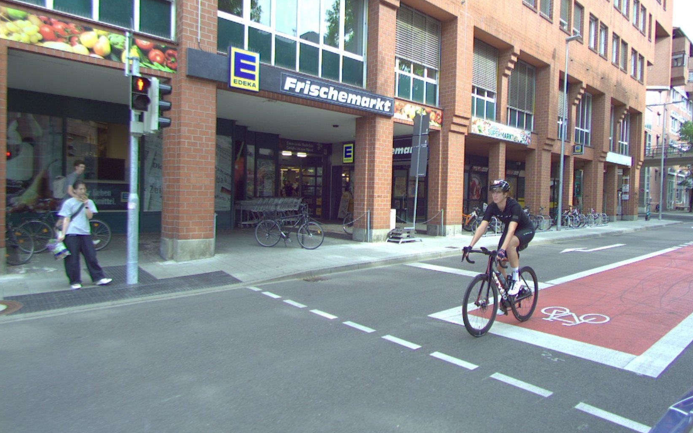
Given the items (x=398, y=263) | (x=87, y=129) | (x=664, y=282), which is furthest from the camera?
(x=87, y=129)

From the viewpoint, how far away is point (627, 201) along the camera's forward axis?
98.2ft

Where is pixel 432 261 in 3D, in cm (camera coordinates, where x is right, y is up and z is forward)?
(200, -102, 989)

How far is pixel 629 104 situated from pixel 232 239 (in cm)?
2728

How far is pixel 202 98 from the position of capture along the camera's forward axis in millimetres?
8818

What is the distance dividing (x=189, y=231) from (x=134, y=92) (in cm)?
314

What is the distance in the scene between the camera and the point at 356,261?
9.16 metres

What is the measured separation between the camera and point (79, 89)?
33.1 feet

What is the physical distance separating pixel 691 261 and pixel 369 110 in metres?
9.20

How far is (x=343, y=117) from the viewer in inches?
516

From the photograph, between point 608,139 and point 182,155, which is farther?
point 608,139

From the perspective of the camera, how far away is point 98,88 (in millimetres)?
9941

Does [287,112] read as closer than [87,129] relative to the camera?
Yes

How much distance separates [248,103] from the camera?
444 inches

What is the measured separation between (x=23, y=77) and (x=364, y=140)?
27.3 ft

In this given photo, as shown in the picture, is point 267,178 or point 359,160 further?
point 267,178

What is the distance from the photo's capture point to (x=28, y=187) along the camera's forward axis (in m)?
10.3

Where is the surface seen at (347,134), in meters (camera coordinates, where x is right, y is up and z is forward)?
(0.02, 3.25, 17.19)

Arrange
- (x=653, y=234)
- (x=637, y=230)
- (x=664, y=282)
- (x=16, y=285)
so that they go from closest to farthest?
(x=16, y=285) < (x=664, y=282) < (x=653, y=234) < (x=637, y=230)

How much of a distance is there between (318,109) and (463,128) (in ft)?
19.4

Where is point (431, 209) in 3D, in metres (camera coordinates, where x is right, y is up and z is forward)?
(3.08, 0.27, 15.16)

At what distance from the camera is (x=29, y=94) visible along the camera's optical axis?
10195 mm

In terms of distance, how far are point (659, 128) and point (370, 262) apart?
5350cm
